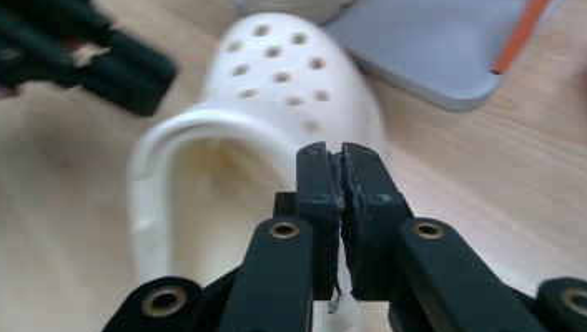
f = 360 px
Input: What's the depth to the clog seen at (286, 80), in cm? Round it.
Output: Approx. 19 cm
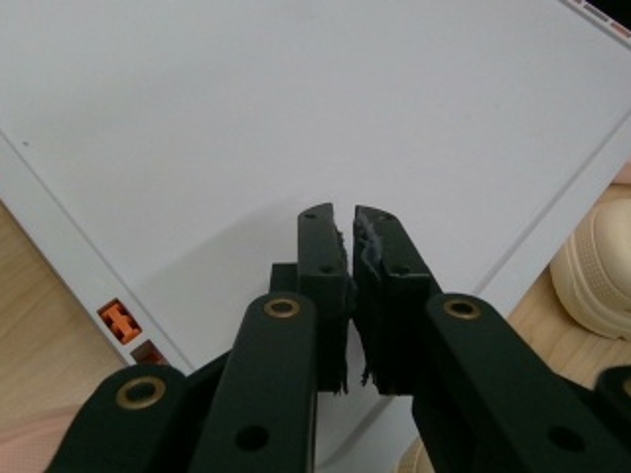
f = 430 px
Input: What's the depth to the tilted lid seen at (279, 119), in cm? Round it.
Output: Approx. 13 cm
